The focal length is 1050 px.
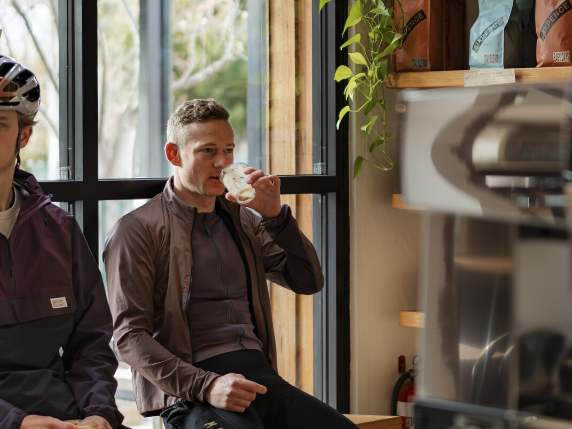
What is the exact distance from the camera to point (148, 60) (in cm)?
320

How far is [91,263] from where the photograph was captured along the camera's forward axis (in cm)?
264

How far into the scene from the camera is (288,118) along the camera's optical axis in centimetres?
361

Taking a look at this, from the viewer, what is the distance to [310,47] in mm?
3614

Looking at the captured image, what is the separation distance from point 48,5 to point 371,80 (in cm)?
109

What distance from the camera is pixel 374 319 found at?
3743 millimetres

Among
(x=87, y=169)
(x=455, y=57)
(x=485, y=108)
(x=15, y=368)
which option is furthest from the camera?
(x=455, y=57)

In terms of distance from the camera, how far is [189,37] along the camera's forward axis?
3.33 meters

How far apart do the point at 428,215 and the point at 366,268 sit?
7.92 feet

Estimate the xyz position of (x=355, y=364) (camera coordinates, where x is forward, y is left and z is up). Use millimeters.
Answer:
(3699, -245, -531)

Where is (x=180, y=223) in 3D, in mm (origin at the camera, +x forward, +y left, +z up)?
(2889, 285, -25)

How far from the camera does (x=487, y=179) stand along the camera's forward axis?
1.22 m

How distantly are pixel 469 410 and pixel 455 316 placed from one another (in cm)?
12

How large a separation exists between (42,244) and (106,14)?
2.75 ft

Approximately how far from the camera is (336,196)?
11.9 ft

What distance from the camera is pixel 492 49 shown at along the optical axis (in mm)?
3332

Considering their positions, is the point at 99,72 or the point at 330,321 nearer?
the point at 99,72

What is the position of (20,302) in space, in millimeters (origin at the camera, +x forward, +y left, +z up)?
(2449, 601, -200)

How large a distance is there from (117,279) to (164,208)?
0.81ft

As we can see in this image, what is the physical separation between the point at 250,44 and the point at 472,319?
7.80 feet

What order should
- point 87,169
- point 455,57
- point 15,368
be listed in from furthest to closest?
point 455,57 > point 87,169 > point 15,368

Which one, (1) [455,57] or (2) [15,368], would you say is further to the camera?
(1) [455,57]
